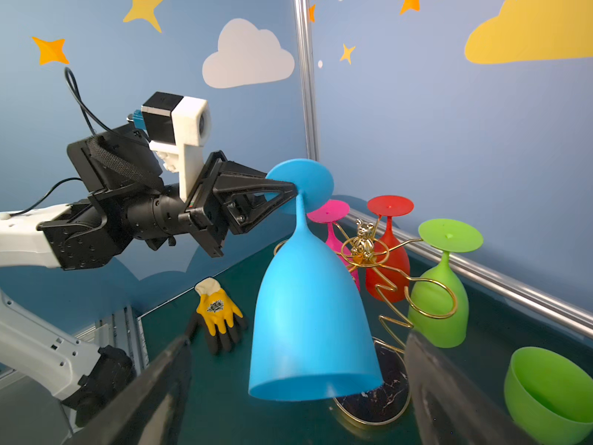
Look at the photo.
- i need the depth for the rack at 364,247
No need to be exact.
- The z-distance from the camera to the rack at 364,247 is 35 centimeters.
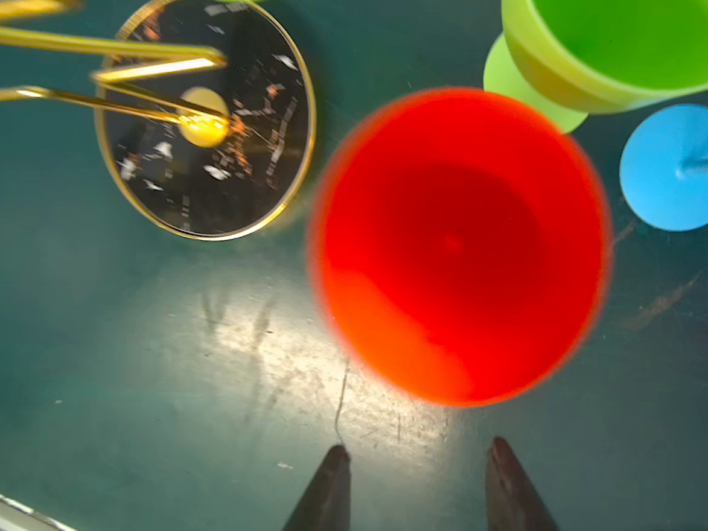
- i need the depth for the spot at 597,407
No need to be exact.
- The z-distance from the camera to the spot at 597,407 is 27 centimeters.
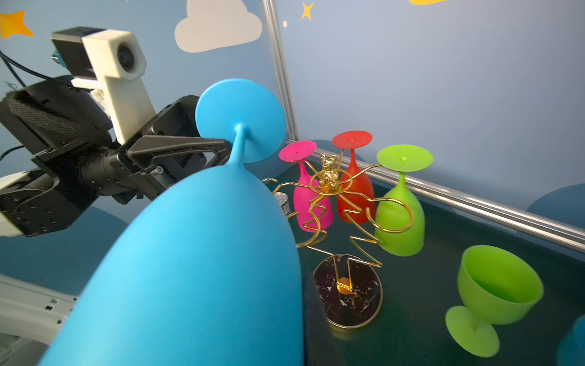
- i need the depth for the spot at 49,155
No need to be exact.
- The z-distance from the camera to the spot at 49,155 is 21 centimeters.
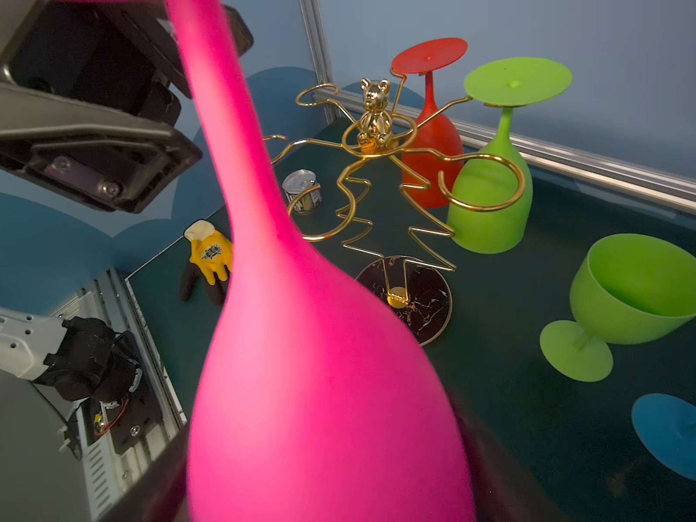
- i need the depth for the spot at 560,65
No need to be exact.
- The z-distance from the camera to the spot at 560,65 is 24 centimeters.
